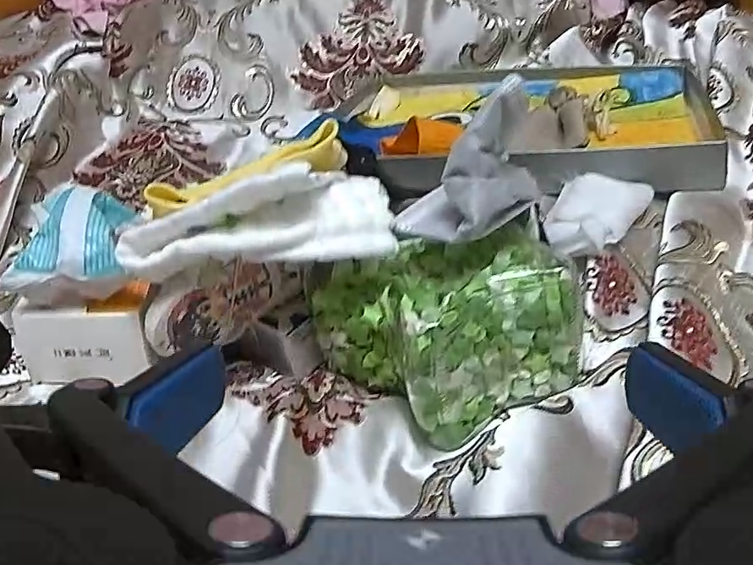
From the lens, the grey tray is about 17 in away.
